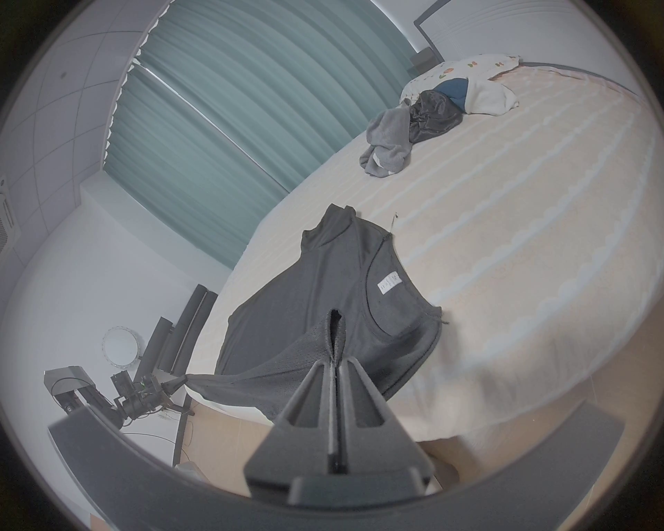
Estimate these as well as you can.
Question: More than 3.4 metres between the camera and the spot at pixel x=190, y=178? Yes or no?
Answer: no

